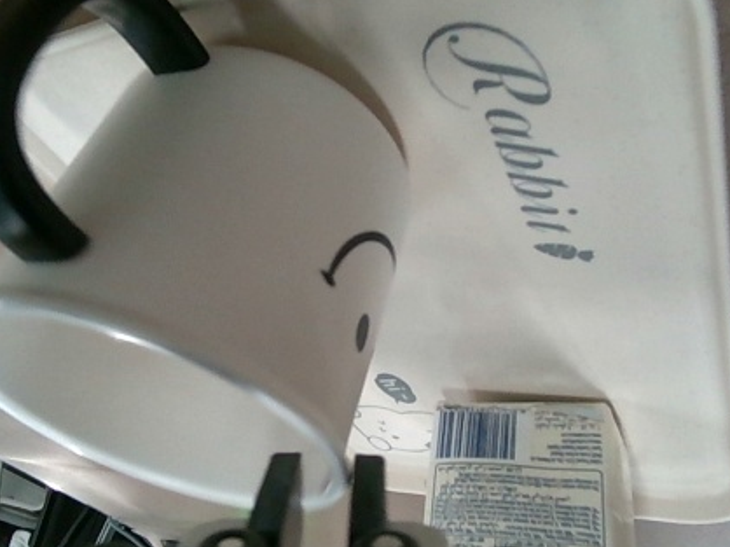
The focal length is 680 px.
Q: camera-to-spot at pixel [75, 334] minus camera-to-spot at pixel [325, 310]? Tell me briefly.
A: I'd say 3.3 cm.
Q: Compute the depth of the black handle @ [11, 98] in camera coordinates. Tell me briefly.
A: I'd estimate 10.5 cm.
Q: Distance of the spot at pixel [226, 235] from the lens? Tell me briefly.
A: Close to 13.5 cm.
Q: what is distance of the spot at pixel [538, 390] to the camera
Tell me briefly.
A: It's roughly 27.7 cm from the lens.
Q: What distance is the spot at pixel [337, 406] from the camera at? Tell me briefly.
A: Depth: 14.5 cm.
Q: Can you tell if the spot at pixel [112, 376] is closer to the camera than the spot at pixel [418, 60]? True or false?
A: false
